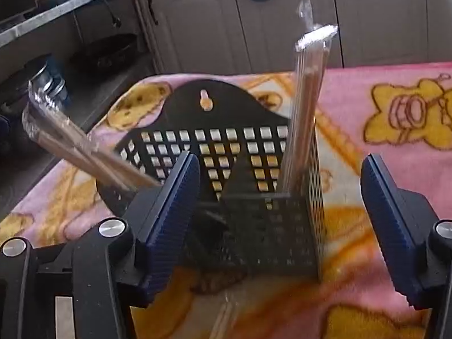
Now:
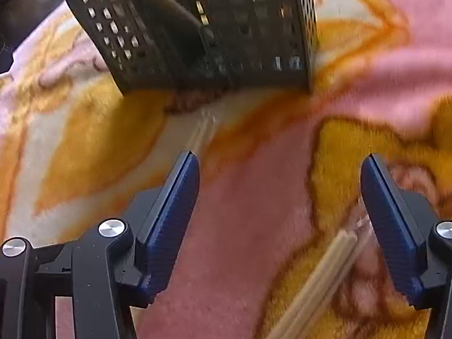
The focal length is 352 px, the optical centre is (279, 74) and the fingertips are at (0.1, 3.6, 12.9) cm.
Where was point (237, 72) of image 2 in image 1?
[254, 264]
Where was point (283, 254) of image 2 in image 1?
out of view
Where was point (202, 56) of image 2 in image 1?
[222, 246]
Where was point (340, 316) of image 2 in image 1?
out of view
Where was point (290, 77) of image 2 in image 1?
[302, 269]
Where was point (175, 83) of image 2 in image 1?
[199, 265]
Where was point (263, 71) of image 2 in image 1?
[279, 265]
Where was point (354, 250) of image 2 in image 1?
out of view
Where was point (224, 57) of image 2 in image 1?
[243, 253]
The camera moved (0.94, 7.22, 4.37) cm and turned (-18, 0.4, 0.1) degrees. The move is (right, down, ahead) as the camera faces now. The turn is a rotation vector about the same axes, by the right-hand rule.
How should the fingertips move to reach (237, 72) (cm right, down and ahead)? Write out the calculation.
In image 1: (254, 264)
Lens distortion: too large to triangulate
Estimated depth ≈ 25.8 cm
Right of the camera = (x − centre x) × depth / focal length = (237 − 279) × 25.8 / 352 = -3.1 cm
Down from the camera = (y − centre y) × depth / focal length = (72 − 74) × 25.8 / 352 = -0.1 cm
From the fingertips = (right, down, depth) − fingertips = (-3.1, -0.1, 25.8) − (0.1, 3.6, 12.9) = (-3.2, -3.7, 12.9) cm
Is that point where the fingertips would close? no
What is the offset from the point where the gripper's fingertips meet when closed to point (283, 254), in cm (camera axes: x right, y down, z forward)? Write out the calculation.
In image 1: out of view, so can't triangulate
Estimated depth ≈ 16.7 cm
Right of the camera ≈ 0.2 cm
Down from the camera ≈ 9.5 cm
From the fingertips = (right, down, depth) − fingertips = (0.2, 9.5, 16.7) − (0.1, 3.6, 12.9) = (0.1, 5.9, 3.8) cm
Is that point where the fingertips would close? no
